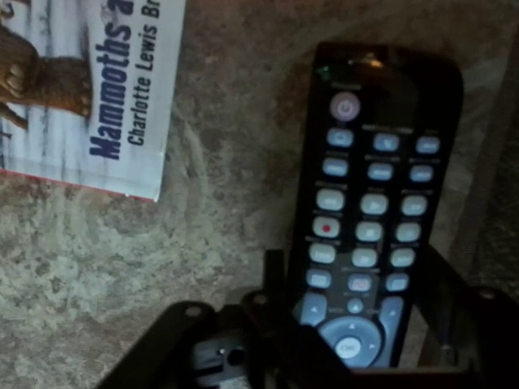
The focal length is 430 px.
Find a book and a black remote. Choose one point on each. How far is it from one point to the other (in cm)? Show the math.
Book: pixel (99, 151), depth ≈ 15.7 cm
Black remote: pixel (386, 95), depth ≈ 13.1 cm
Difference in the image plane ≈ 9.8 cm
Depth difference = 15.7 - 13.1 = 2.6 cm
Distance = sqrt(difference in the image plane^2 + depth difference^2) = sqrt(9.8^2 + 2.6^2) = 10.1 cm
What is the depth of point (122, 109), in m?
0.152
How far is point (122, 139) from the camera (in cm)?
15.6
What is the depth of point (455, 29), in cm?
14.8
